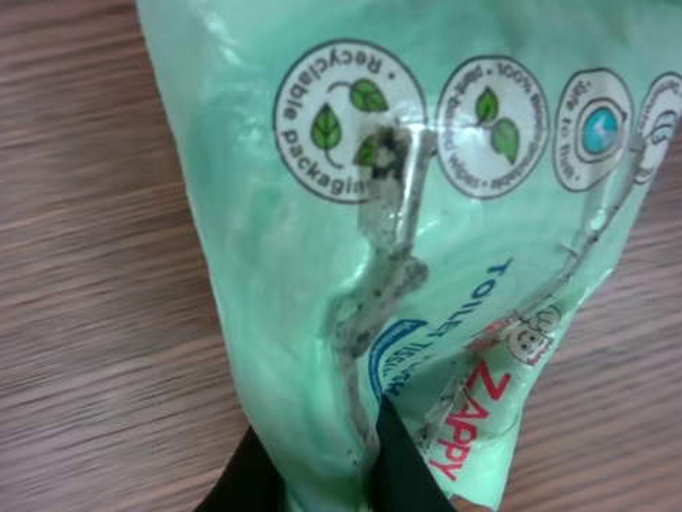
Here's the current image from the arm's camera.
The surface at column 357, row 114 closer than 10 cm to the lens? True or false? -> true
Which is the far one, the surface at column 631, row 443 or the surface at column 553, row 246? Use a full sentence. -> Depth comparison of the surface at column 631, row 443 and the surface at column 553, row 246: the farther is the surface at column 631, row 443.
Estimate depth: the surface at column 85, row 226. Use a full sentence. -> The surface at column 85, row 226 lies at roughly 8 cm from the camera.
Estimate the real-world distance between the surface at column 229, row 118 and the surface at column 631, row 443. Use a full sentence. -> In the real scene, the surface at column 229, row 118 and the surface at column 631, row 443 are separated by 15 cm, point to point.
